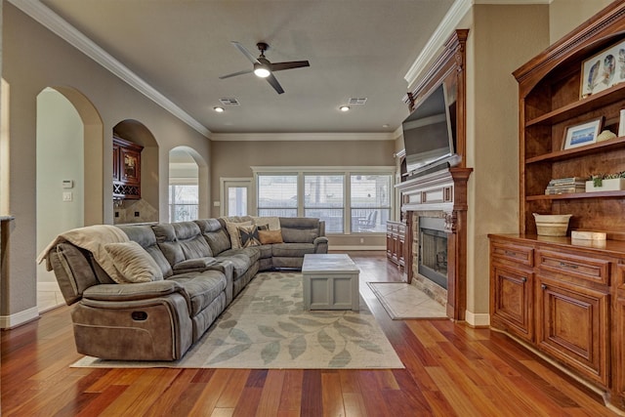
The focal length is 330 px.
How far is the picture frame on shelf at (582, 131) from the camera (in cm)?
272.2
